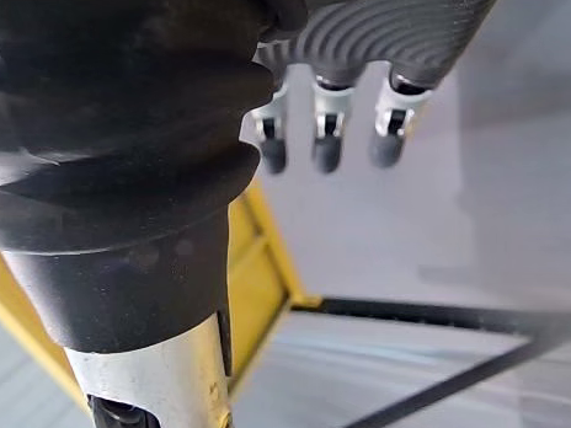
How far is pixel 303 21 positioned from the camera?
2.62 inches

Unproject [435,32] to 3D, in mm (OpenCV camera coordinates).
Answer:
(38, -47, 97)

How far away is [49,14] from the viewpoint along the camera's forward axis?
4.4 cm

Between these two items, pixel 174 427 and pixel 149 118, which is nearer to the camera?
pixel 149 118

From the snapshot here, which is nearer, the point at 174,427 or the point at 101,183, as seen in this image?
the point at 101,183

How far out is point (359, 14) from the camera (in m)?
0.082

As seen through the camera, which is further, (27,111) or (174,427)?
(174,427)

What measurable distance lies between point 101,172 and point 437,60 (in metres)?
0.102

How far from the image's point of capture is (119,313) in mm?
70

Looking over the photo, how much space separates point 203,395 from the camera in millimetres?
85

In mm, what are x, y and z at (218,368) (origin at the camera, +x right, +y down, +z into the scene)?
(-16, 37, 87)

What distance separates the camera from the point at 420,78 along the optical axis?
132 millimetres

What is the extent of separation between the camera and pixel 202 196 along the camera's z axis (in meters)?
0.065

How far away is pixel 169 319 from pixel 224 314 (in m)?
0.014

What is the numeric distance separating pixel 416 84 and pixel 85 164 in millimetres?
123

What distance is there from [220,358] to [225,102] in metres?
0.060

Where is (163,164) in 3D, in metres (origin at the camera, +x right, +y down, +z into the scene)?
(-0.020, -0.008, 0.062)

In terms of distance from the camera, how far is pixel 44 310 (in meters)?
0.071

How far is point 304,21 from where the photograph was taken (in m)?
0.067

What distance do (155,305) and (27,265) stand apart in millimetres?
24
